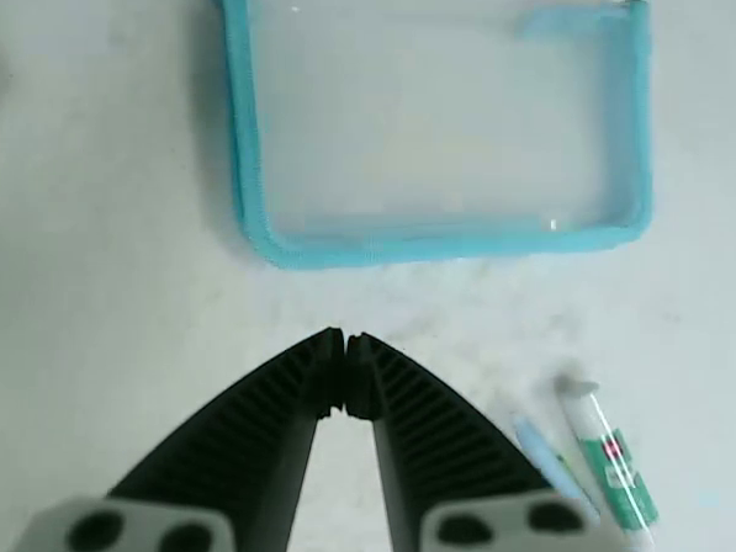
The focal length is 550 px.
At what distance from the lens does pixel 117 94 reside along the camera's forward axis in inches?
9.76

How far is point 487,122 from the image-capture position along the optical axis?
283 millimetres

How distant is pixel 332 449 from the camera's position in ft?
0.831

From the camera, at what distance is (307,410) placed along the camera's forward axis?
4.40 inches

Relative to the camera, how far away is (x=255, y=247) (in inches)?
9.45

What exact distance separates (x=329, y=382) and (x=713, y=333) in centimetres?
26.1

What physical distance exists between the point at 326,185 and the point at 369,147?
0.029 meters

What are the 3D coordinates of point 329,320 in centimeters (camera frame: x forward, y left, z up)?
(25.8, 1.8, -2.1)

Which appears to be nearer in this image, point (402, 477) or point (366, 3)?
point (402, 477)

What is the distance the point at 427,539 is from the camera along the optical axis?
73mm

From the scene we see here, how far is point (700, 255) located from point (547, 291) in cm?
9.4

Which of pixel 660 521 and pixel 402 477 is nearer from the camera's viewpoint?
pixel 402 477

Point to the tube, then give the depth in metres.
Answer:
(610,462), 0.268 metres

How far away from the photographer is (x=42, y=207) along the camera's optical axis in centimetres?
23.8

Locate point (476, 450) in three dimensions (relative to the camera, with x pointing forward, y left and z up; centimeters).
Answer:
(9.3, -1.8, -2.9)

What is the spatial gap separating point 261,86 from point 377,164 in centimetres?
6.5

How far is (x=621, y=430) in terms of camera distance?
0.284 metres

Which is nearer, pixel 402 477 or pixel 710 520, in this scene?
pixel 402 477
